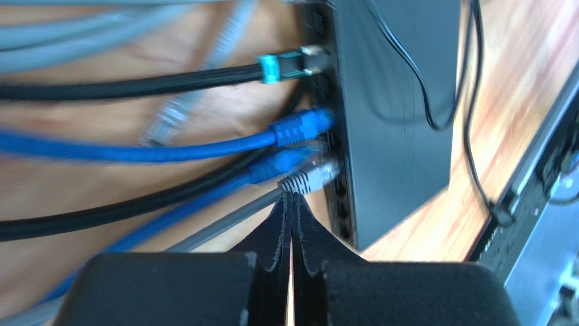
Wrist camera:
How much distance lies between the black teal-collared plug at 292,64 and the grey plug at 309,177, point to point? Answer: roughly 5.6 centimeters
For my depth test, please say which of the grey plug at 309,177 and point 429,124 is the farther object. Answer: point 429,124
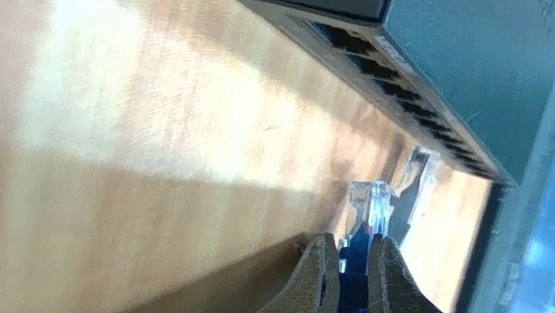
How much distance lies between point 271,34 and point 298,160, point to point? Answer: roughly 3.1 centimeters
For my depth test, please say which of point 271,34 and point 406,142 is the farther object. Answer: point 406,142
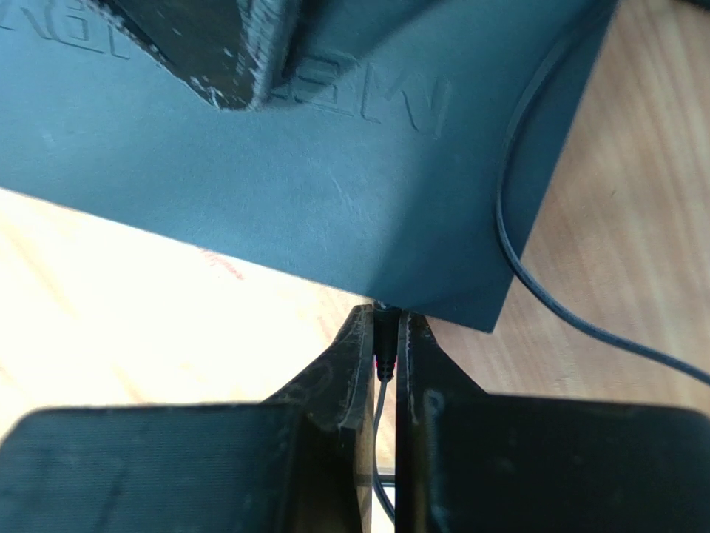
How much distance lies between the small black plug at 386,356 and point 184,260, point to point? Answer: roughly 9.4 centimeters
For my depth test, please say which of the small black plug at 386,356 and point 387,510 is the farther object. Answer: point 387,510
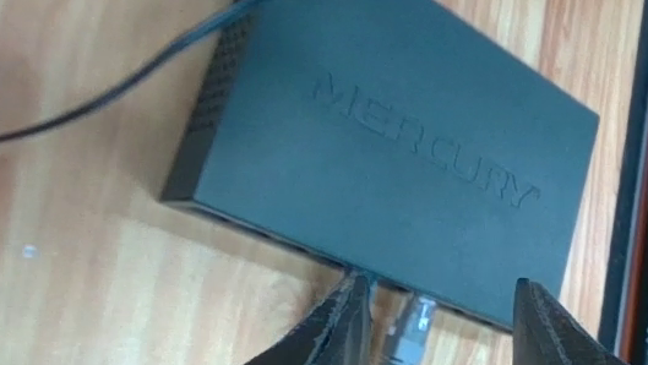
How much distance lies between point 407,214 and the grey plug at 402,349, point to point? Answer: roughly 4.8 centimeters
For my depth test, please say which of the grey plug at 402,349 and point 602,325 is the farther object. Answer: point 602,325
